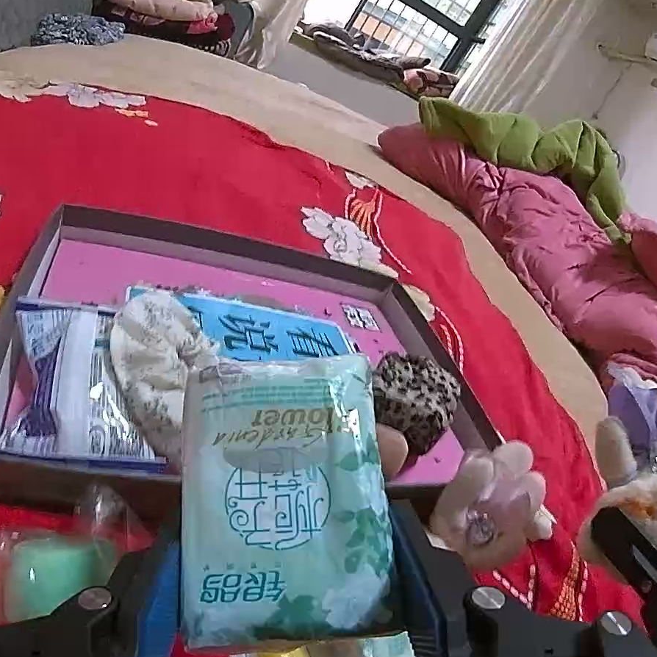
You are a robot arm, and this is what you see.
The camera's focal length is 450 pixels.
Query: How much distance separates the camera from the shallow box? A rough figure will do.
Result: I'd say 34 cm.
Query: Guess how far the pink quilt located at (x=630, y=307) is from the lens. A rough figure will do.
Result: Depth: 66 cm.
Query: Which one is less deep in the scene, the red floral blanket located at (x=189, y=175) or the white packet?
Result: The white packet is closer.
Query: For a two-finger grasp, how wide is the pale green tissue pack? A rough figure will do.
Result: Looks like 5 cm.
